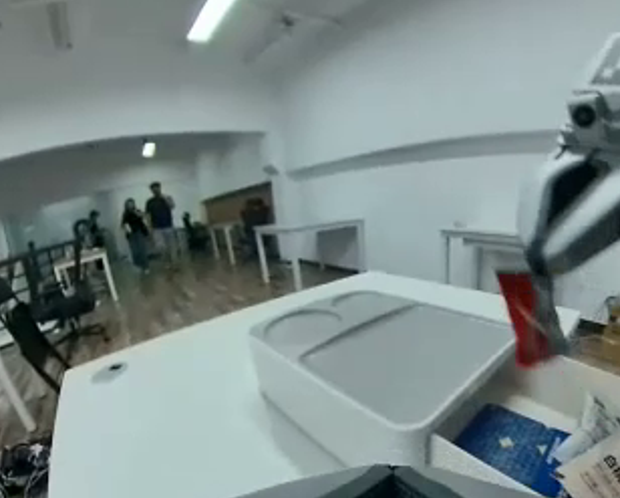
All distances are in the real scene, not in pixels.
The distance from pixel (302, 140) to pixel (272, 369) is 4.20 m.
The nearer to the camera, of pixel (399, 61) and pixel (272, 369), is pixel (272, 369).
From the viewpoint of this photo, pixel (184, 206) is 6.34 m away.
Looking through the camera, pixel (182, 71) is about 3.95 m away.
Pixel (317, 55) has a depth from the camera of 3.68 m.
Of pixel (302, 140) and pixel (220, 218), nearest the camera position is pixel (302, 140).
